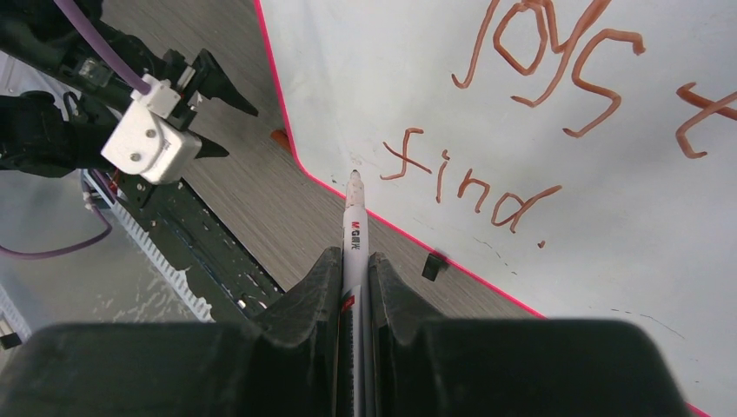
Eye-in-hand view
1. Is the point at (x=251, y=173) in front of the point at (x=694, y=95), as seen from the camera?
No.
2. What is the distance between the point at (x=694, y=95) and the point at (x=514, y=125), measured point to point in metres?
About 0.073 m.
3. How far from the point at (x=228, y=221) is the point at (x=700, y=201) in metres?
My estimate is 0.444 m.
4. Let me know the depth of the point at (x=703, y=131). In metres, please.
0.146 m.
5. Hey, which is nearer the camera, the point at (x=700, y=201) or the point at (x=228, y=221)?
Looks like the point at (x=700, y=201).
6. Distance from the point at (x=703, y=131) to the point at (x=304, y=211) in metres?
Best guess: 0.345 m.
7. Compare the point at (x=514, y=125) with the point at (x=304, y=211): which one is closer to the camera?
the point at (x=514, y=125)
